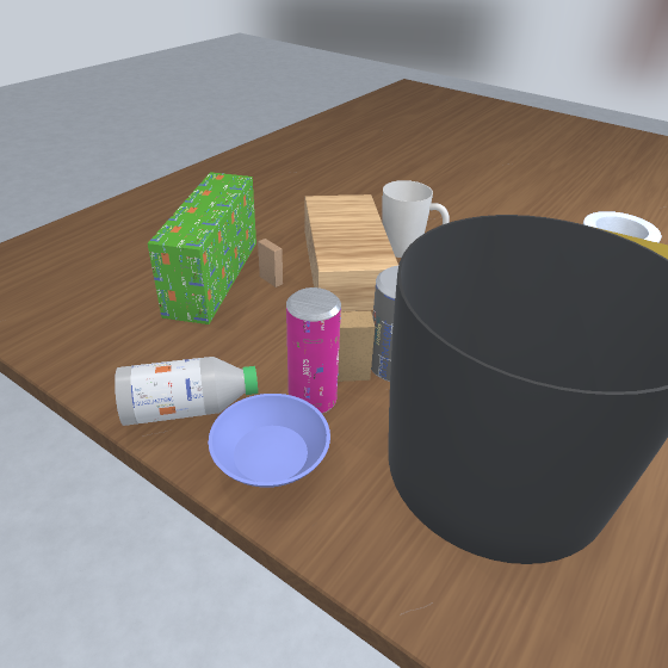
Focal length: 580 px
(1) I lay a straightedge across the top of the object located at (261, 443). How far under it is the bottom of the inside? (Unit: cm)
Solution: 2.5 cm
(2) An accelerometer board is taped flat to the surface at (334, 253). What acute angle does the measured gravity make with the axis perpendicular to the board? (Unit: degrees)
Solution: 0 degrees
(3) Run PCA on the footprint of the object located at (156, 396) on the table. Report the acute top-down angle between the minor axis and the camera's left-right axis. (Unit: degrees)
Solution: 76 degrees
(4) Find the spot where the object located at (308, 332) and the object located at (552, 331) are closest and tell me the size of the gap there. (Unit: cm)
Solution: 6.1 cm
